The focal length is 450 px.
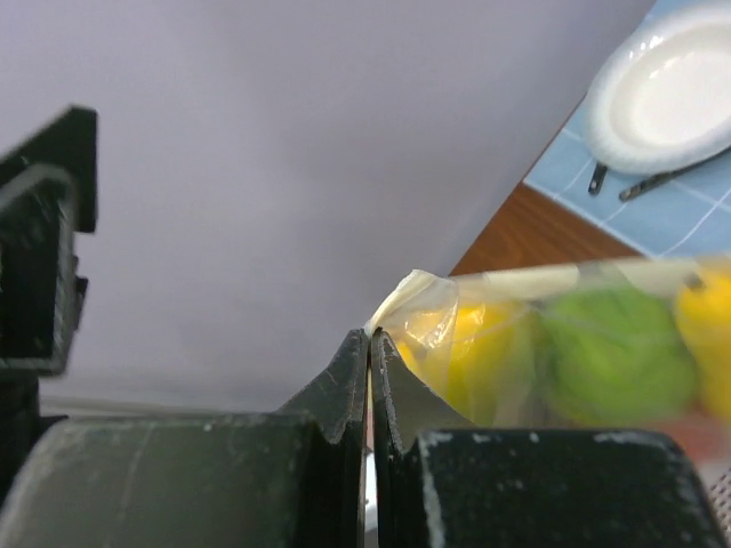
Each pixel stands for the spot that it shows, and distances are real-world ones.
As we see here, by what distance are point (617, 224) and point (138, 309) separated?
2.031 ft

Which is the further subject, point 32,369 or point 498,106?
point 498,106

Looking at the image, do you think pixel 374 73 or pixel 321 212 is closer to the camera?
pixel 374 73

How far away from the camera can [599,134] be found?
0.549 meters

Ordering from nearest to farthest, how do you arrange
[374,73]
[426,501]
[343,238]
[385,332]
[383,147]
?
[426,501], [385,332], [374,73], [383,147], [343,238]

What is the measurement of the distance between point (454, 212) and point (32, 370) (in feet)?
1.974

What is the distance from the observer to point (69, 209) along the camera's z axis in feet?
0.587

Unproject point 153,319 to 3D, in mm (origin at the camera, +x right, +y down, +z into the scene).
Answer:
(-305, 52, 615)

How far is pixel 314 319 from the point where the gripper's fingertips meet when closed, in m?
0.592

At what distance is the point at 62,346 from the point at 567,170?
60.1cm

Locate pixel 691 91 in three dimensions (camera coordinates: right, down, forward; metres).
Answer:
(0.352, -0.211, 0.493)

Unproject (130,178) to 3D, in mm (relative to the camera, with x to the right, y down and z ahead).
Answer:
(-270, -113, 493)

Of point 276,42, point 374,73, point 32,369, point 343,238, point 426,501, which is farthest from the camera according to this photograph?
point 343,238

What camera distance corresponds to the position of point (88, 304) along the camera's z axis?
568 millimetres

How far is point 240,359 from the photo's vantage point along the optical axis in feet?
2.365

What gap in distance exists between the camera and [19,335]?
183 mm

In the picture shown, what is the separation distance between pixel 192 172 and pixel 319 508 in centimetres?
53.5

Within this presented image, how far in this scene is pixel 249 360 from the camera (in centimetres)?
73.1

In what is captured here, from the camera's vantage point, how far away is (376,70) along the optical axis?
0.529m

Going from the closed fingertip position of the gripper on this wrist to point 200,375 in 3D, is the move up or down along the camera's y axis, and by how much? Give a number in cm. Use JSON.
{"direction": "down", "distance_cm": 13.1}

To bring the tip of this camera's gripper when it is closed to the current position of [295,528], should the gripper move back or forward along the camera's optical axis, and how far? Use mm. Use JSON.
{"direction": "back", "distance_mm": 116}

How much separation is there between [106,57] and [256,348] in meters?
0.445

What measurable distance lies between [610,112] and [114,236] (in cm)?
61.9

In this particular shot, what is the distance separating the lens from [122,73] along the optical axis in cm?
43.3

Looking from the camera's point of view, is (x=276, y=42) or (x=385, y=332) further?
(x=276, y=42)

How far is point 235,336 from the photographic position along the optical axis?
0.690 metres

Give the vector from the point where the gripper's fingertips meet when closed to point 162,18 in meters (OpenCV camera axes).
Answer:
(-0.199, -0.266, 0.270)
